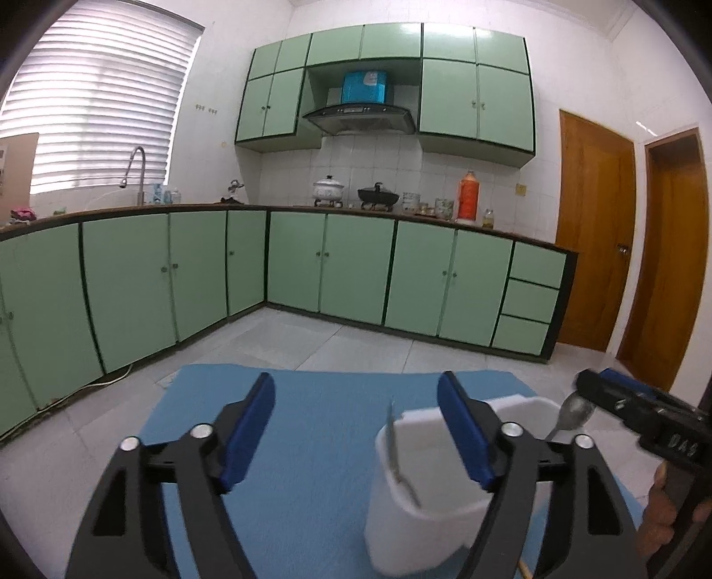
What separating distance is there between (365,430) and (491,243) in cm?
146.9

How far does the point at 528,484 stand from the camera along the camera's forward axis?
0.151ft

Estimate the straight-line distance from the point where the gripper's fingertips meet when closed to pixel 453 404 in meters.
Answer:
0.05

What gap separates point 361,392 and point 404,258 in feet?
4.46

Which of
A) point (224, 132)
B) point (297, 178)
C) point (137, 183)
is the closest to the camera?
point (137, 183)

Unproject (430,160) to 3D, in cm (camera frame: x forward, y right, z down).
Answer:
(187.7, 58.0, -112.1)

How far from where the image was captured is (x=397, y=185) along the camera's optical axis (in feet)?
6.60

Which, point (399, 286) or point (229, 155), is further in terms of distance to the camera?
point (229, 155)

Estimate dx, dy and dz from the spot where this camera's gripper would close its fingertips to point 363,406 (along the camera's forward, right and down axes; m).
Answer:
(0.209, 0.010, 0.099)

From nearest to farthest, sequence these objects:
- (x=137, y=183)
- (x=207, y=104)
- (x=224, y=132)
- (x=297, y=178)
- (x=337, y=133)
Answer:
1. (x=137, y=183)
2. (x=207, y=104)
3. (x=224, y=132)
4. (x=337, y=133)
5. (x=297, y=178)

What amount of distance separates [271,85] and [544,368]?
297.1cm

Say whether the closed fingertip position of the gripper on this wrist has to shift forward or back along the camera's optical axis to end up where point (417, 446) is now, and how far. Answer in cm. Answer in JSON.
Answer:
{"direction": "forward", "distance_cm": 2.3}

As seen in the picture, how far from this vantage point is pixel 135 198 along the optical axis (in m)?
1.16

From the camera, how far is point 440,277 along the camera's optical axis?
5.222ft

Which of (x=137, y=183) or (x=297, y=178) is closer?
(x=137, y=183)

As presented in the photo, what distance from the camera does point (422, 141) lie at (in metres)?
1.62

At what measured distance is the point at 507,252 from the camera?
1.42 meters

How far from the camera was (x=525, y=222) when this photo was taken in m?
1.76

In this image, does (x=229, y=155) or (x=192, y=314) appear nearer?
(x=192, y=314)

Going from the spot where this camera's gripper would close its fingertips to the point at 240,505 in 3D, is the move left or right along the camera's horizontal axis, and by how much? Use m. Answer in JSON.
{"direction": "left", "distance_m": 0.101}

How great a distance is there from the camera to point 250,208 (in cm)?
166.2

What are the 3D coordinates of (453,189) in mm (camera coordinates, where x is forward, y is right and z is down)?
(1888, 747, -882)

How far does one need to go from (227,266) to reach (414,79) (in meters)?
2.01

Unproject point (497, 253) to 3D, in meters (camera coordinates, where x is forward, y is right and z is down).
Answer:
(1.439, 0.831, -0.295)

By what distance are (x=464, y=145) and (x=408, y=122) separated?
423mm

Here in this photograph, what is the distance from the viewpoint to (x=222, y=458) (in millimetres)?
62

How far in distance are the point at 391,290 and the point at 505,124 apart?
1.36 m
